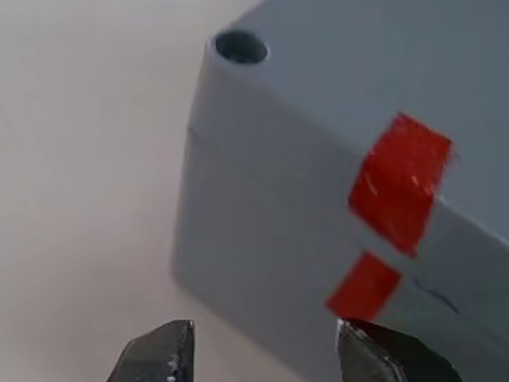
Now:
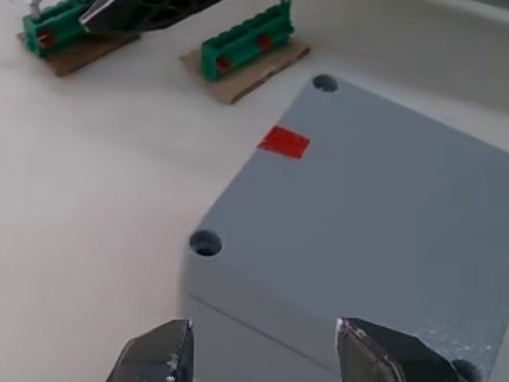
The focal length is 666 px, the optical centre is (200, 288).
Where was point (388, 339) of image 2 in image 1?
on the gripper
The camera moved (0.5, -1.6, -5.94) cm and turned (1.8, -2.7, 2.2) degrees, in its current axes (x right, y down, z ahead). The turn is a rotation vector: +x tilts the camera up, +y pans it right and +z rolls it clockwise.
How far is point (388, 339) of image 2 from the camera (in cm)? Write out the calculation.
Same point in image 1: it moves with the camera, so can't triangulate
Depth ≈ 8.8 cm
